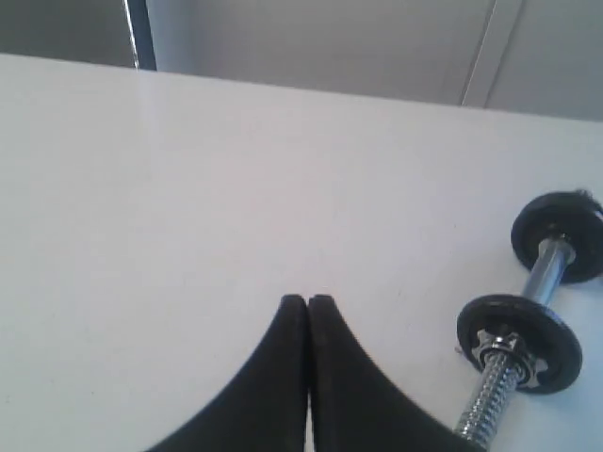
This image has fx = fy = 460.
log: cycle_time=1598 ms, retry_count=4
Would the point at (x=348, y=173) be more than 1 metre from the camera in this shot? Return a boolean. False
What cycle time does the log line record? 1598 ms
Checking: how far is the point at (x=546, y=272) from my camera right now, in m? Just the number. 0.414
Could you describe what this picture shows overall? A dumbbell with dark weights and a shiny metal handle lies at the right side of a pale, mostly empty surface. A dark, pointed shape, probably part of the gripper, reaches up from the bottom edge. Behind the surface there is a plain greyish background.
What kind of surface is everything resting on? It is a plain, pale, smooth-looking flat surface, like a tabletop.
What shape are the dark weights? They are round, like thick discs.
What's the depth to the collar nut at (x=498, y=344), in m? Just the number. 0.349
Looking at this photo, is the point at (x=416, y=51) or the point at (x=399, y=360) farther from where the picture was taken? point at (x=416, y=51)
